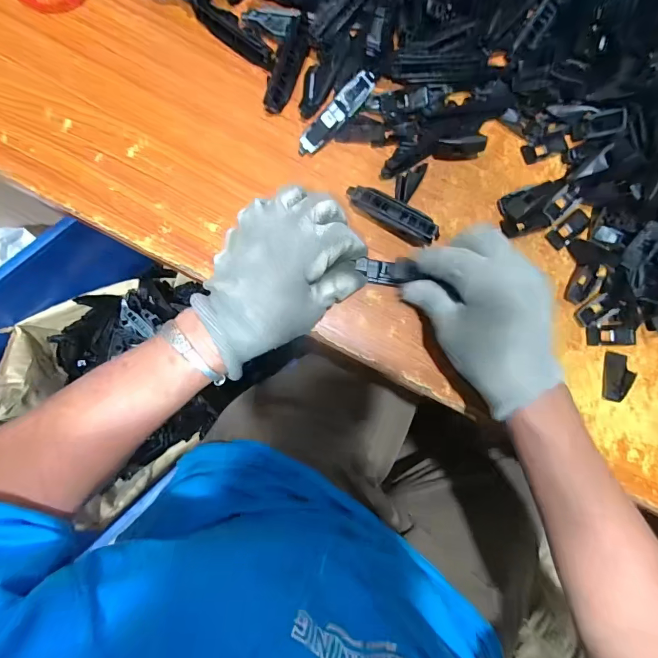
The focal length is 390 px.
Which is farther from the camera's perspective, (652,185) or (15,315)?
(15,315)

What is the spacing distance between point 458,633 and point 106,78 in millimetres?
566

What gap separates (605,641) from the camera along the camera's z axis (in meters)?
0.24

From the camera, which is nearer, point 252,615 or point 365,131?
point 252,615

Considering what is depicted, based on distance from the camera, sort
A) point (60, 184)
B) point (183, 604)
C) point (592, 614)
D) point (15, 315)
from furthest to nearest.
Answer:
point (15, 315), point (60, 184), point (592, 614), point (183, 604)

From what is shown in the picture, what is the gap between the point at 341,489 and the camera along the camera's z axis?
0.38 metres

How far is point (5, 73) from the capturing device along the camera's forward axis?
323mm

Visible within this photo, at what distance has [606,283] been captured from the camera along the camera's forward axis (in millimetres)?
340

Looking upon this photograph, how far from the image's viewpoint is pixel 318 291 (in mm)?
288

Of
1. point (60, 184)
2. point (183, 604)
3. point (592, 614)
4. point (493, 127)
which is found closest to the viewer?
point (183, 604)

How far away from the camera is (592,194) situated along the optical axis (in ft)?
1.14

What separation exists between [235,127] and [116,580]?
0.33m

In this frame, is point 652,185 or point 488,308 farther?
point 652,185

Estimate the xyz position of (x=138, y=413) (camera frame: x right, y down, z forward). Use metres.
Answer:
(-0.127, 0.056, 0.259)

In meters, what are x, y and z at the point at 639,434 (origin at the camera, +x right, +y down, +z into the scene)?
(0.262, 0.089, 0.329)

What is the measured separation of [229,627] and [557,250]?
367 mm

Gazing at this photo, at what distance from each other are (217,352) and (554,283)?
0.29 m

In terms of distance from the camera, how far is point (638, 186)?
1.057 ft

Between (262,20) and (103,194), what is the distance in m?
0.20

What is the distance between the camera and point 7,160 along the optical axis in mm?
316

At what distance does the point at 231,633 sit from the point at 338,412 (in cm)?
20.9

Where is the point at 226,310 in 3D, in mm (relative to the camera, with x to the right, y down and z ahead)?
(-69, -12, 264)

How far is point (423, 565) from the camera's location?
382 millimetres
